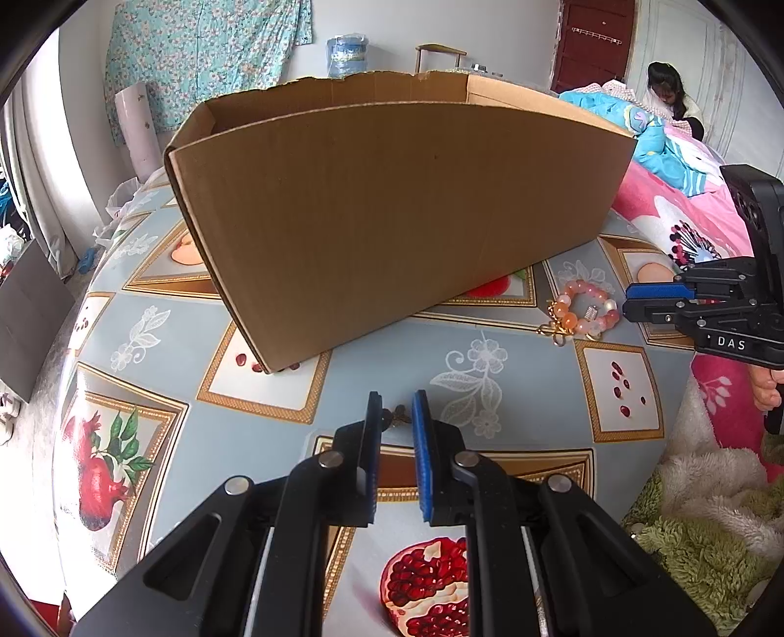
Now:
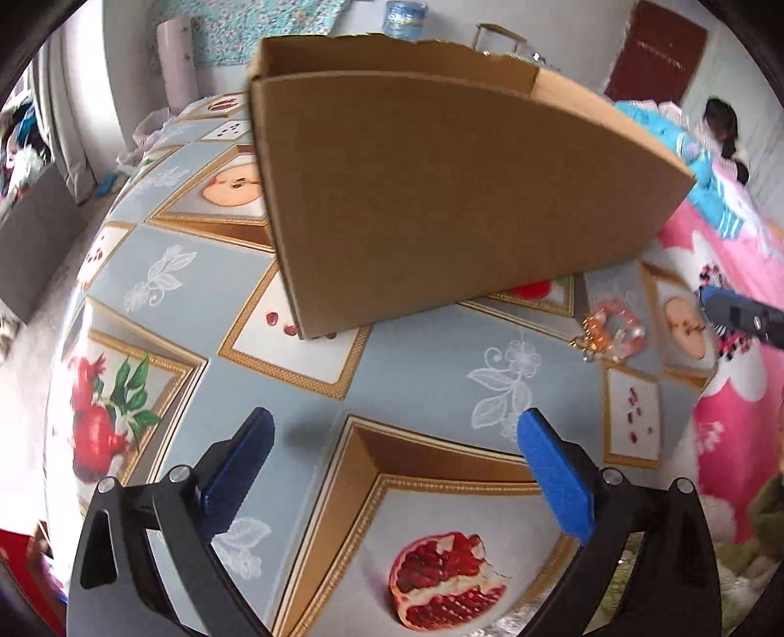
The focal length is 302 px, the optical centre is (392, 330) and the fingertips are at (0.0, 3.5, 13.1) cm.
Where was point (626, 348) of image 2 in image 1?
[599, 324]
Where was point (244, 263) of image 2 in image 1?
[213, 314]
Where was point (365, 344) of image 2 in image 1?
[327, 369]
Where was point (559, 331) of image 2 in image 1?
[523, 323]
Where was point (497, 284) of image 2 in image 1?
[453, 289]
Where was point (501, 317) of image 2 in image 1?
[459, 321]
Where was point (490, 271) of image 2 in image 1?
[444, 277]
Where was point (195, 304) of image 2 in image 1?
[172, 356]
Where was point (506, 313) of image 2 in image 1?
[464, 316]
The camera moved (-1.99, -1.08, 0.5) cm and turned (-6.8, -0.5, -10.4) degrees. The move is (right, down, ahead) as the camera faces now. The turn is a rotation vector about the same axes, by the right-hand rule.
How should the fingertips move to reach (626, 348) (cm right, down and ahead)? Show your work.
Match in image 1: (599, 324)
Lens distortion: too large to triangulate
Depth by eye ≈ 15.8 cm
Right of the camera ≈ 15.7 cm
Down from the camera ≈ 1.2 cm
From the fingertips = (right, down, depth) − fingertips = (15.7, 1.2, 15.8) − (0.0, 3.5, 13.1) = (15.7, -2.3, 2.7) cm
Would the fingertips close on that exact spot? no
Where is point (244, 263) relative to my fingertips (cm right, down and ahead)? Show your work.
Match in image 1: (213, 314)
Lens distortion: too large to triangulate
Depth by eye ≈ 16.0 cm
Right of the camera ≈ -8.7 cm
Down from the camera ≈ -3.9 cm
From the fingertips = (right, down, depth) − fingertips = (-8.7, -3.9, 16.0) − (0.0, 3.5, 13.1) = (-8.7, -7.4, 2.9) cm
Would the fingertips close on that exact spot? no
